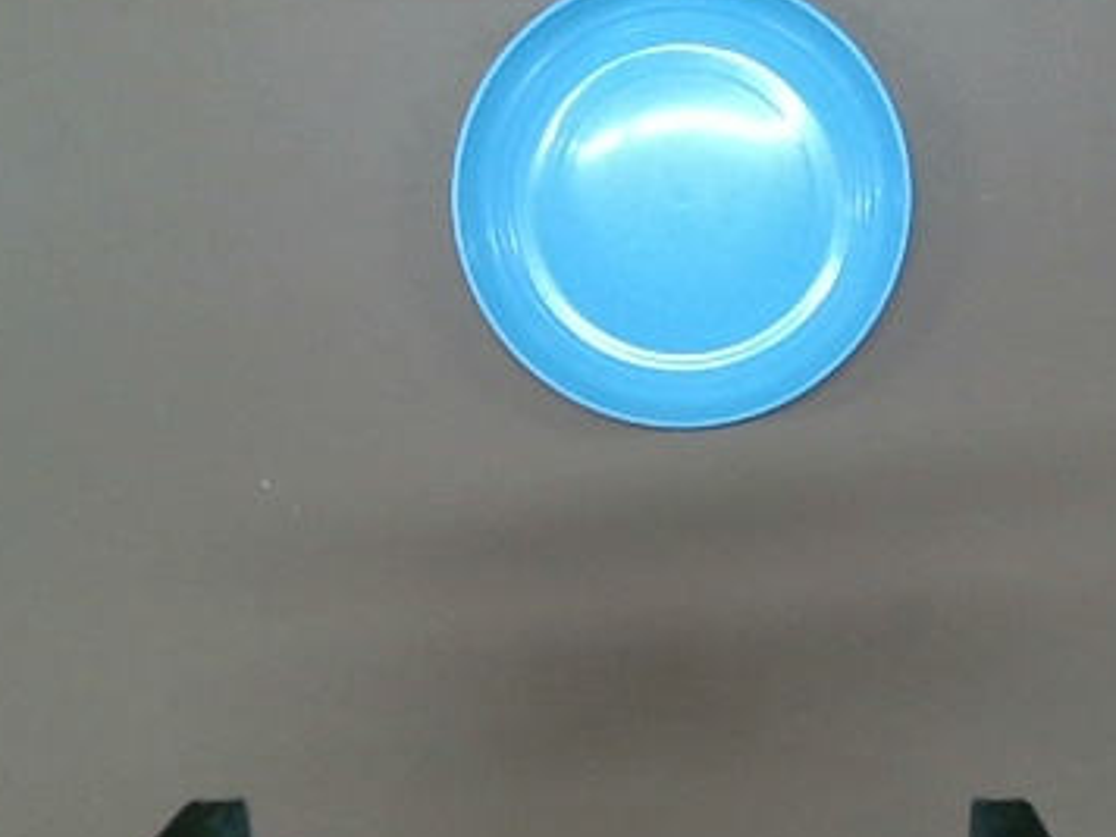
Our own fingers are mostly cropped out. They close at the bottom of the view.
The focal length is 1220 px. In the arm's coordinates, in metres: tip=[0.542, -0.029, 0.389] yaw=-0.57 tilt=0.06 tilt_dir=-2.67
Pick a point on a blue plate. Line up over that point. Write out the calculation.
Blue plate: pixel (684, 164)
Spot straight below the gripper: (694, 387)
Error right in the image ~ -0.003 m
Error up in the image ~ 0.098 m
Image right, in the arm's axes = (cos(yaw), sin(yaw)) = (cos(-0.57), sin(-0.57)) = (0.842, -0.540)
Image up, in the arm's axes = (-sin(yaw), cos(yaw)) = (0.540, 0.842)
Move = error right * image right + error up * image up = -0.003 * (0.842, -0.540) + 0.098 * (0.540, 0.842) = (0.050, 0.084) m
New position = tip + move = (0.542, -0.029) + (0.050, 0.084) = (0.592, 0.055) m
Length of the move = sqrt(0.050**2 + 0.084**2) = 0.098 m
Lined up before moving (within 0.02 m)? 0.098 >= 0.02, so no
